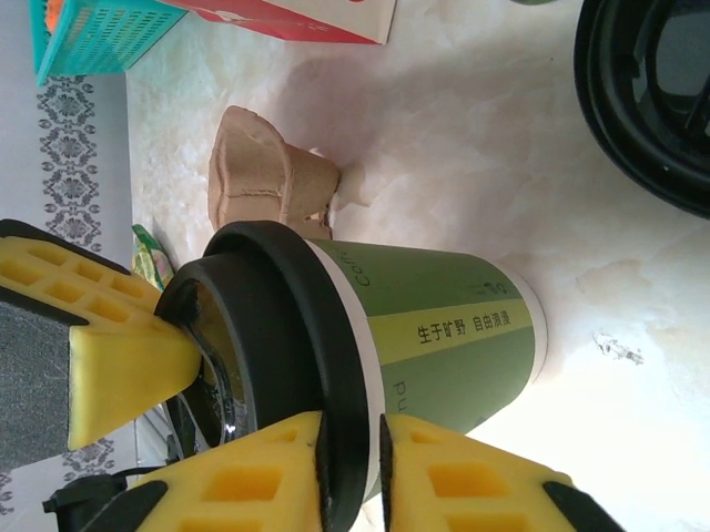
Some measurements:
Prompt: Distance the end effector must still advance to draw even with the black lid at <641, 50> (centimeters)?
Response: Something like 5.4 cm.

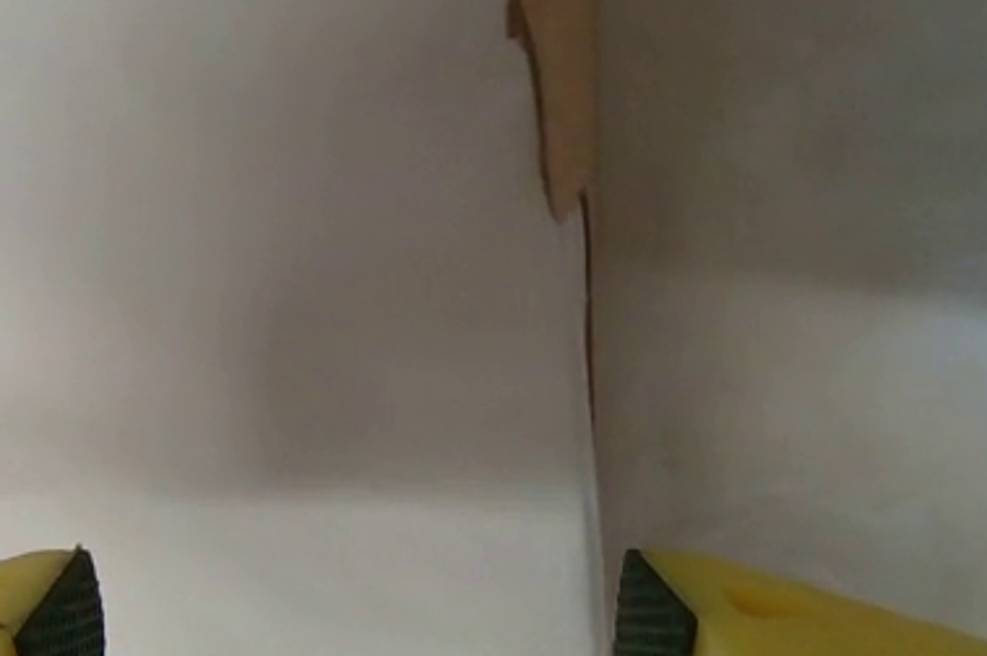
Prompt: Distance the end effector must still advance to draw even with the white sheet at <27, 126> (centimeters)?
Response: Something like 6.9 cm.

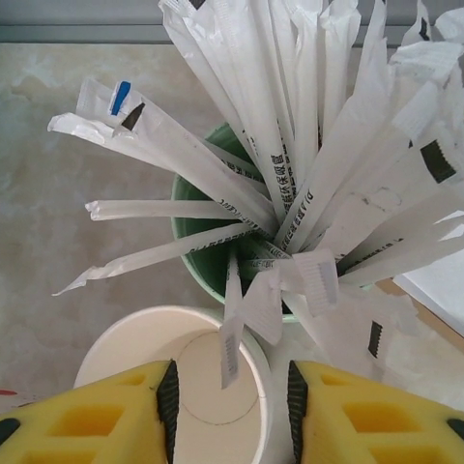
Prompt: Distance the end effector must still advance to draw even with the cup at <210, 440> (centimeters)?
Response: Something like 9.5 cm.

